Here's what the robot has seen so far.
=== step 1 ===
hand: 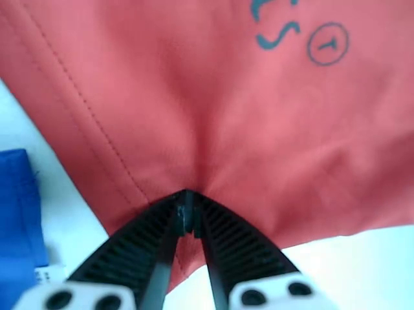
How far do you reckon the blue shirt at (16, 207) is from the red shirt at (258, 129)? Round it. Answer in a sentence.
In the real scene, the blue shirt at (16, 207) and the red shirt at (258, 129) are separated by 9 cm, point to point.
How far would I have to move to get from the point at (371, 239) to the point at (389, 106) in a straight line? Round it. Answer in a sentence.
The point at (389, 106) lies at a distance from the point at (371, 239) of about 6 cm.
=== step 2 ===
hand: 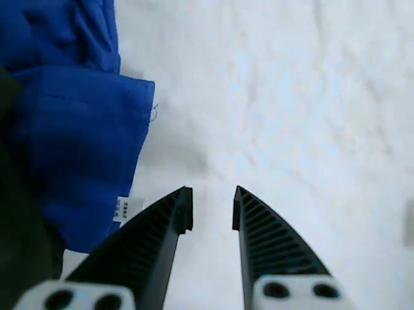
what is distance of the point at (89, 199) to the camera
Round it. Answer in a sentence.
The point at (89, 199) has a depth from the camera of 13 cm.
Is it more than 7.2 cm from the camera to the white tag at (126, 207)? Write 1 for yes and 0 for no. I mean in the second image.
1
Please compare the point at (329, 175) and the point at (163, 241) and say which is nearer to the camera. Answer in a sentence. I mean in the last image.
The point at (329, 175) and the point at (163, 241) differ in depth, and the closer of them is the point at (163, 241).
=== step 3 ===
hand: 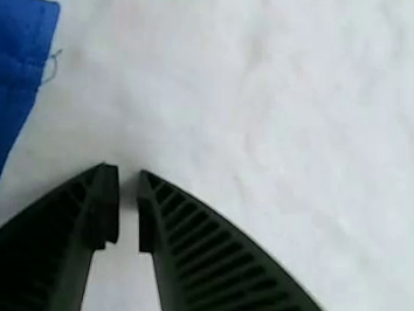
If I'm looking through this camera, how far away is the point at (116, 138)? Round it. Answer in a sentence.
The point at (116, 138) is at a depth of 12 cm.
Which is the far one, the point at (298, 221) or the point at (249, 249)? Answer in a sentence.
Out of the point at (298, 221) and the point at (249, 249), the one further from the camera is the point at (298, 221).
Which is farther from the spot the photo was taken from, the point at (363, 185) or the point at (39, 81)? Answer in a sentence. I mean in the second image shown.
Of the point at (363, 185) and the point at (39, 81), the one sitting further away is the point at (363, 185).
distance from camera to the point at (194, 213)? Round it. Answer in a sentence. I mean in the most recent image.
The distance between the camera and the point at (194, 213) comes out to 11 cm.
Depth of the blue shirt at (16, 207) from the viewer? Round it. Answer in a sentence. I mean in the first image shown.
The blue shirt at (16, 207) appears at a camera distance of 11 cm.
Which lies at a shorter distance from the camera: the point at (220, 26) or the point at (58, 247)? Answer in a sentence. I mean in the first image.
Of the point at (58, 247) and the point at (220, 26), the one nearer the lens is the point at (220, 26).
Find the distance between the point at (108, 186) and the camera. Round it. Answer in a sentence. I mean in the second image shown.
Relative to the camera, the point at (108, 186) sits at a depth of 13 cm.
